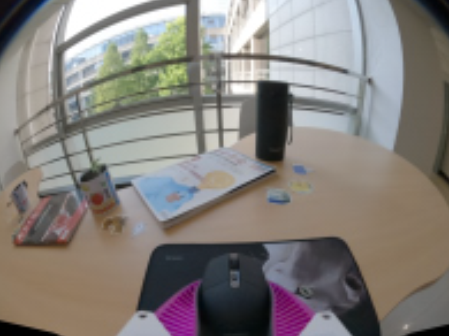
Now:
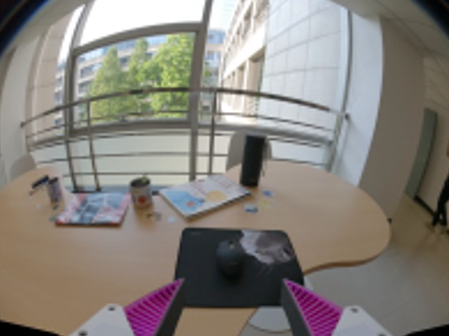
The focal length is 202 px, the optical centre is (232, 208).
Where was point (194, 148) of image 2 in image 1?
[200, 125]
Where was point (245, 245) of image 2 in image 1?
[272, 277]
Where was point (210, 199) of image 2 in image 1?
[208, 185]
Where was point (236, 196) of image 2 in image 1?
[251, 178]
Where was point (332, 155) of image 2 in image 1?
[358, 124]
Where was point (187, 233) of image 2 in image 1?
[159, 257]
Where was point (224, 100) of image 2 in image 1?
[229, 67]
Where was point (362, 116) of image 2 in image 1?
[387, 79]
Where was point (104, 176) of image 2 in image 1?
hidden
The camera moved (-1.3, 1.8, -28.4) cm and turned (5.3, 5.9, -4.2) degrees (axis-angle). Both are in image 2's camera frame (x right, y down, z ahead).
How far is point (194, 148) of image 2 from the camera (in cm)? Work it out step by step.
Match in image 1: (200, 125)
Lens distortion: too large to triangulate
Depth ~ 185.8 cm
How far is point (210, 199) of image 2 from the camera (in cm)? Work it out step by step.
Match in image 1: (208, 185)
Lens distortion: small
Without the rotation = (208, 185) rotated by (-5.3, -5.9, 4.2) degrees = (188, 201)
Parallax in x = 188 - 210 = -22 px
Pixels from centre = 188 - 232 = -44 px
Depth = (focal length * move right - pixels from centre * move ahead) / parallax = (202 * (-1.3) - (-44) * (-28.4)) / (-22) = (-262.6 - 1249.6) / (-22) = -1512.2 / (-22) = 68.7 cm
